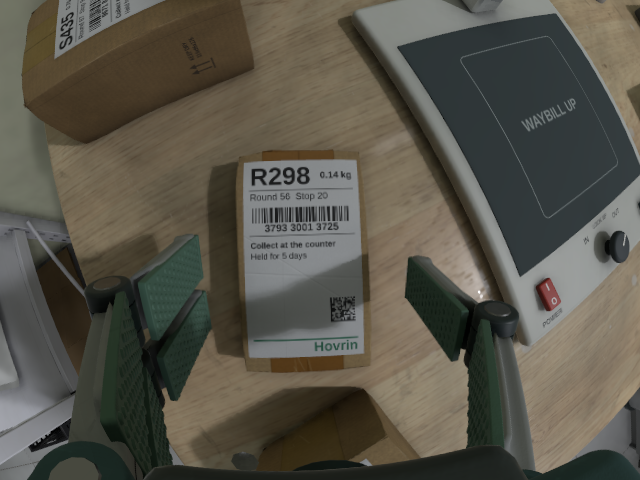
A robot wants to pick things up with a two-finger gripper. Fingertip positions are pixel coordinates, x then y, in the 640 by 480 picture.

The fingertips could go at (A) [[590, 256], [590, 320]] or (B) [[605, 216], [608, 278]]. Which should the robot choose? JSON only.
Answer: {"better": "B", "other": "misses"}

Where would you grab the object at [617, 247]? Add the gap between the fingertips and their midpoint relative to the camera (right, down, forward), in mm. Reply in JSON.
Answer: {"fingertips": [[609, 221], [611, 273]], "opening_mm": 53, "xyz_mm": [291, 7, 242]}

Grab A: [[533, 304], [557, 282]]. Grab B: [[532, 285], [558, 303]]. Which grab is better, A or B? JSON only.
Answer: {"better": "A", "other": "slips"}

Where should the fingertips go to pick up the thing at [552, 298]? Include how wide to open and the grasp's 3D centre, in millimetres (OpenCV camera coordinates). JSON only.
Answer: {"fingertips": [[531, 306], [559, 282]], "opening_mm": 38, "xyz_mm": [194, 47, 237]}

